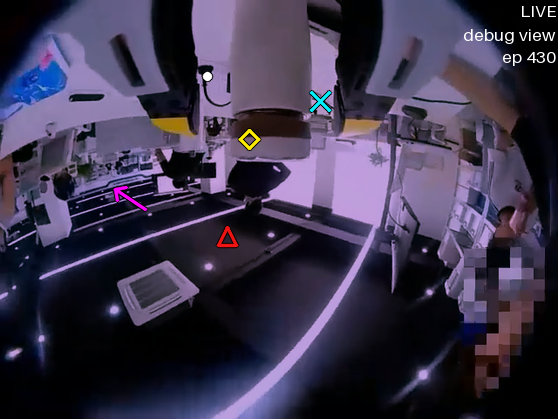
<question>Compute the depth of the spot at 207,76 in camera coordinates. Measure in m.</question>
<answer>About 0.32 m</answer>
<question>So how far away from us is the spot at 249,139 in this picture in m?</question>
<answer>About 0.11 m</answer>
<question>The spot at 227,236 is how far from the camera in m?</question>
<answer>About 4.09 m</answer>
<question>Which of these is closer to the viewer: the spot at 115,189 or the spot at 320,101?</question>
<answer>The spot at 320,101</answer>
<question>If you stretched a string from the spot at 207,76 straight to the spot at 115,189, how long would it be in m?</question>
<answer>About 6.78 m</answer>
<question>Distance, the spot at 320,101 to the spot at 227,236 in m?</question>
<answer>About 3.79 m</answer>
